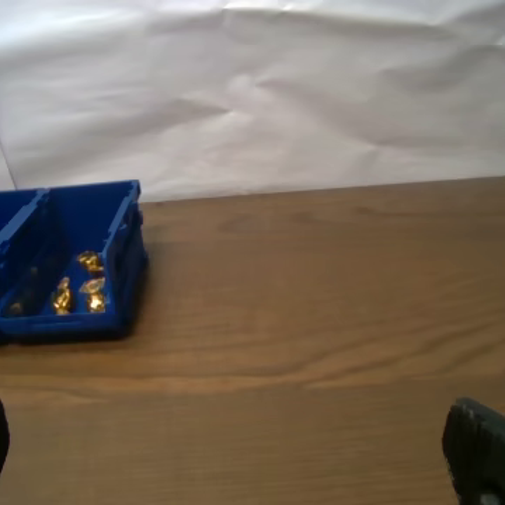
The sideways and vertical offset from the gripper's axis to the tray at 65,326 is 134 mm to the left and 145 mm down.
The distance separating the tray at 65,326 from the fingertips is 294 mm.
